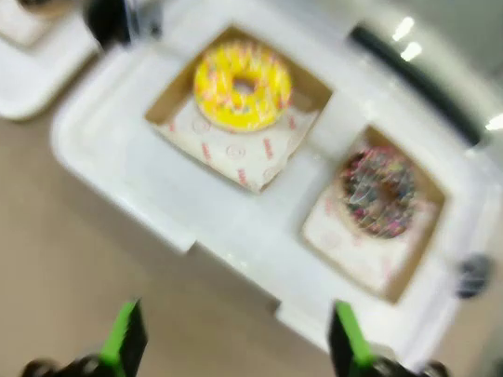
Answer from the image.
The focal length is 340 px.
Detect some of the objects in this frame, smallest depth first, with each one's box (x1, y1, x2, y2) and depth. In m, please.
1. chocolate sprinkle donut: [340, 147, 416, 239]; 0.294 m
2. cardboard tray: [302, 126, 448, 303]; 0.310 m
3. yellow frosted donut: [194, 42, 292, 133]; 0.310 m
4. cardboard tray: [145, 25, 333, 193]; 0.325 m

